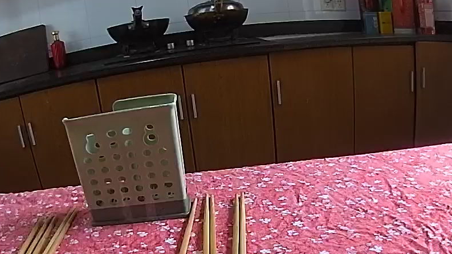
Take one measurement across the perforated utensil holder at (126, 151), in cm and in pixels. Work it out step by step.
Real span ~ 13.0 cm
Edges: (76, 167), (182, 154)
Span in the image = sqrt((182 - 76)**2 + (167 - 154)**2) = 107 px
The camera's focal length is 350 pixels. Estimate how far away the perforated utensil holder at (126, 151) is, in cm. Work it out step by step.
Distance = focal length * real span / span in the image = 350 * 13.0 / 107 = 42.5 cm
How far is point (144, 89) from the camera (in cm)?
148.6
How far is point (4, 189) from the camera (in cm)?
157.6
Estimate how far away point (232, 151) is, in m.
1.63
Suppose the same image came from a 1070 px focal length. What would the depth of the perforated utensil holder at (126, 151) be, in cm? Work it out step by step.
Distance = focal length * real span / span in the image = 1070 * 13.0 / 107 = 130.0 cm
